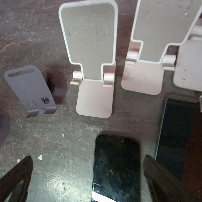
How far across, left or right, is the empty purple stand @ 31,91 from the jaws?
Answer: Left by 0.088 meters
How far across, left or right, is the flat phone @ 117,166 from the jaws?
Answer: Right by 0.051 meters
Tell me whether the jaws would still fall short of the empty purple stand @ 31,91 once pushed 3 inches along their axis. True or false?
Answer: True
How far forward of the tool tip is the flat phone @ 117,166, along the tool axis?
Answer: Around 0.053 meters
